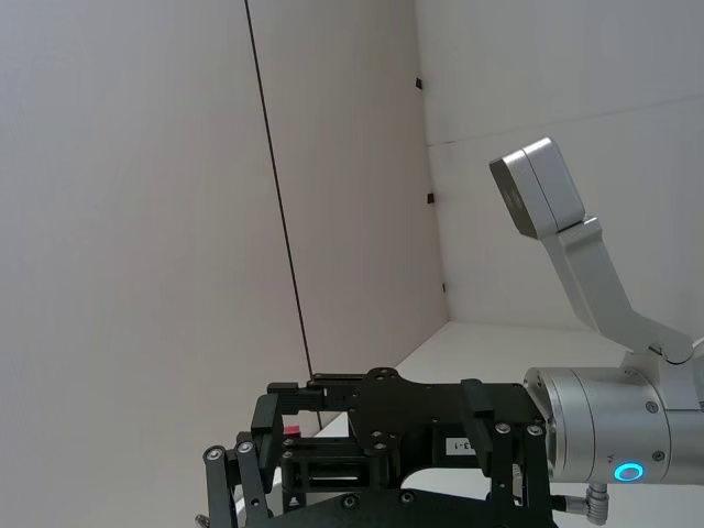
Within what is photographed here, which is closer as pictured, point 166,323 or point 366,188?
point 166,323

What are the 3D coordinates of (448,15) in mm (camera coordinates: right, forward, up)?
(154, 703, 395)

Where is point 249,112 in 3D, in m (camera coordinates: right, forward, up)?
(-0.112, 0.462, 0.155)

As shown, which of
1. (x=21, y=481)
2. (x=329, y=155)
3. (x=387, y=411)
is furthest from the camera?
(x=329, y=155)

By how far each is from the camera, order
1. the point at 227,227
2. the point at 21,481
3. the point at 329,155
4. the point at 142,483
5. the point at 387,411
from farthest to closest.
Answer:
1. the point at 329,155
2. the point at 227,227
3. the point at 142,483
4. the point at 21,481
5. the point at 387,411

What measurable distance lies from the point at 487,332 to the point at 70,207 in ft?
2.235

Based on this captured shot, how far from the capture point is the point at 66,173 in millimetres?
323

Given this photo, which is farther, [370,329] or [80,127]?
[370,329]

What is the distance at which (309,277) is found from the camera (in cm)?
54.7

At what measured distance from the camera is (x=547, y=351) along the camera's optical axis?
699 millimetres

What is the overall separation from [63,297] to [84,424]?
10.1cm

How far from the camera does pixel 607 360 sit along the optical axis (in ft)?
2.134

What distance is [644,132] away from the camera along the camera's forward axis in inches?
23.49

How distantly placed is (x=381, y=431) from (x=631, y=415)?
0.403 ft

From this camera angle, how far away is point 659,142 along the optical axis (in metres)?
0.590

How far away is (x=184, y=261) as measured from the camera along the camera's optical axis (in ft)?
1.326

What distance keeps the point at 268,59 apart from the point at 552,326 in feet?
2.025

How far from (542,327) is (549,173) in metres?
0.637

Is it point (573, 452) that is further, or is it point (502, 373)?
point (502, 373)

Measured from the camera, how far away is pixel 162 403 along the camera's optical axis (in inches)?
15.25

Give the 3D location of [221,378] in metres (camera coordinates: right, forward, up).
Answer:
(-0.134, 0.439, -0.123)

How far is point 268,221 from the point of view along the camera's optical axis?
490 millimetres
